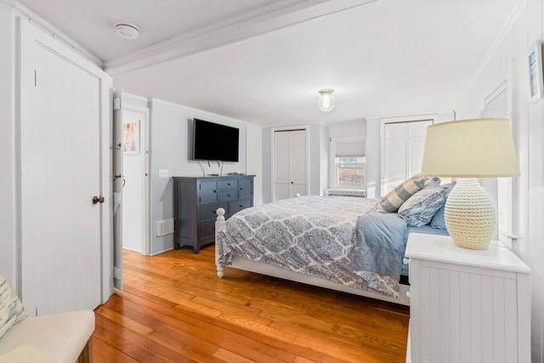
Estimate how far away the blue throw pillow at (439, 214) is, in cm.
220.9
